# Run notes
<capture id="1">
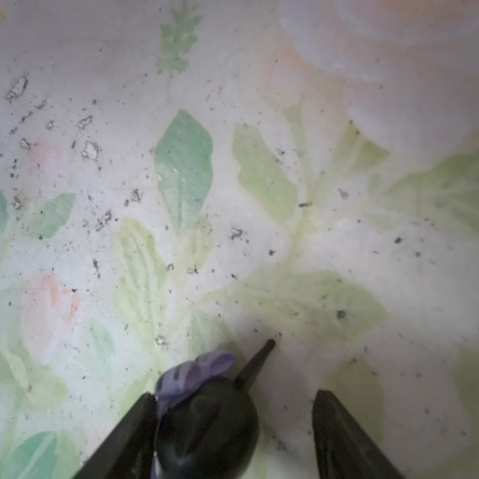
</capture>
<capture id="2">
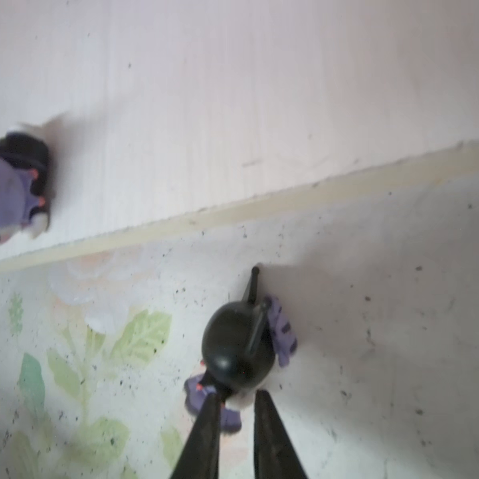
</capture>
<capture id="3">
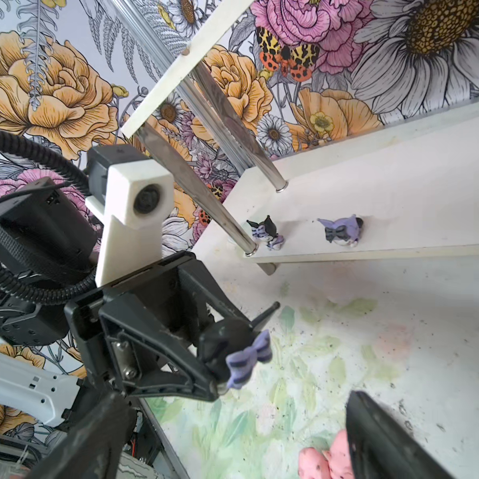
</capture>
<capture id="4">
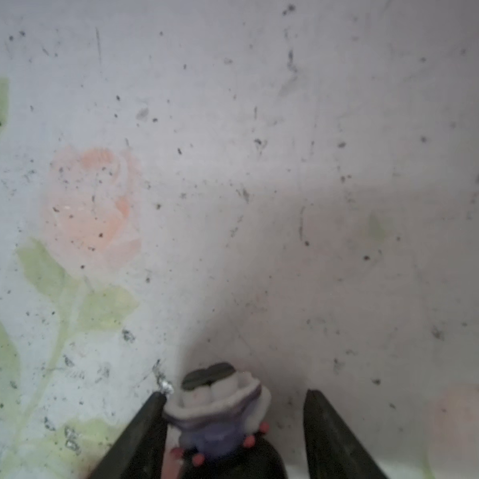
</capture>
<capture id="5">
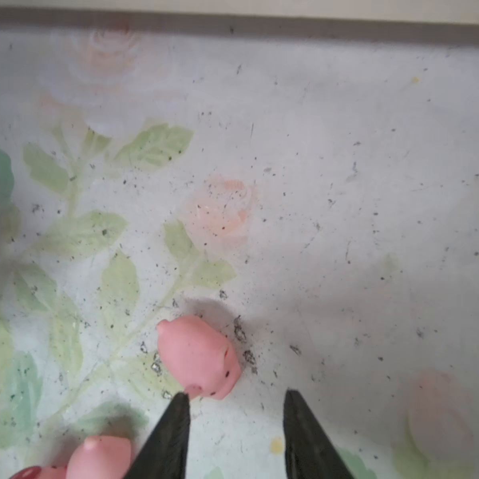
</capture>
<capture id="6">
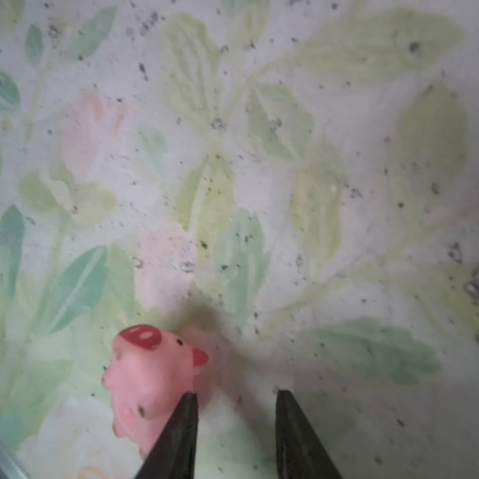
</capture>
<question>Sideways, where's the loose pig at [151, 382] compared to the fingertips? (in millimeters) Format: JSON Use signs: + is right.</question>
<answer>{"right_mm": -27}</answer>
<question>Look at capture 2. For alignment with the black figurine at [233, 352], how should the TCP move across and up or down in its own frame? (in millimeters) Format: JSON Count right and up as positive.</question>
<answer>{"right_mm": 0, "up_mm": 6}</answer>
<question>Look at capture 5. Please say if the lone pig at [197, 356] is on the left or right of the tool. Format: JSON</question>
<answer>{"answer": "left"}</answer>
